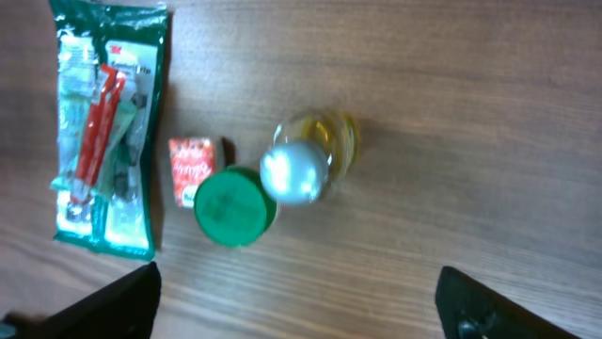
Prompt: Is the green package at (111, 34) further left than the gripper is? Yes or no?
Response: yes

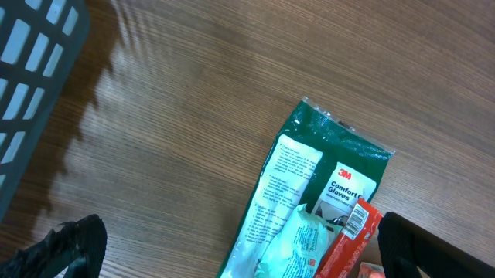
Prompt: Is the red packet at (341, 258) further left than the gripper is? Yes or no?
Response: no

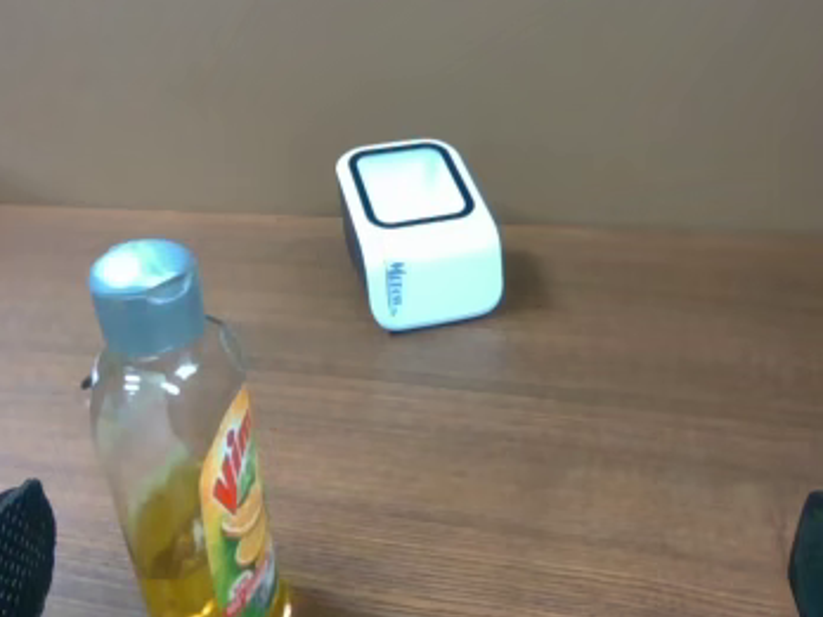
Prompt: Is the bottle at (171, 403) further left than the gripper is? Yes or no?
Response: yes

